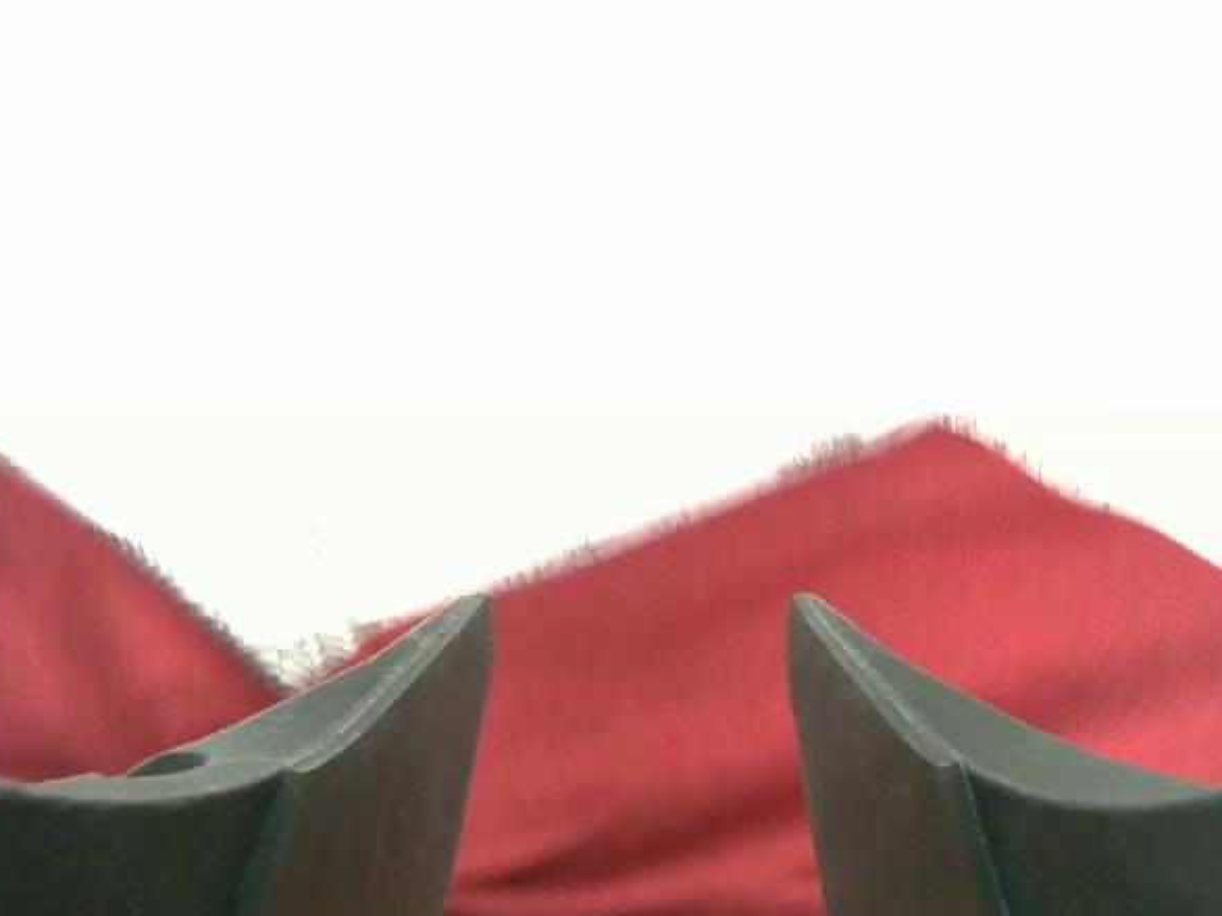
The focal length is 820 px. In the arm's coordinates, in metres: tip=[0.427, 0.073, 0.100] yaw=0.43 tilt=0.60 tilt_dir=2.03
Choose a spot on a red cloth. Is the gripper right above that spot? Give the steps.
Red cloth: at (635, 864)
Where the gripper would land: (646, 492)
Error right in the picture ≈ -0.003 m
Error up in the picture ≈ -0.129 m
Picture right, in the arm's axes = (cos(yaw), sin(yaw)) = (cos(0.43), sin(0.43)) = (0.909, 0.417)
Picture up, in the arm's axes = (-sin(yaw), cos(yaw)) = (-0.417, 0.909)
Move = error right × picture right + error up × picture up = -0.003 × (0.909, 0.417) + (-0.129) × (-0.417, 0.909) = (0.051, -0.119) m
Goal = tip + move = (0.427, 0.073) + (0.051, -0.119) = (0.478, -0.046) m
Distance to move = √(0.051² + (-0.119)²) = 0.129 m
Lined up (within 0.02 m)? 0.129 ≥ 0.02, so no
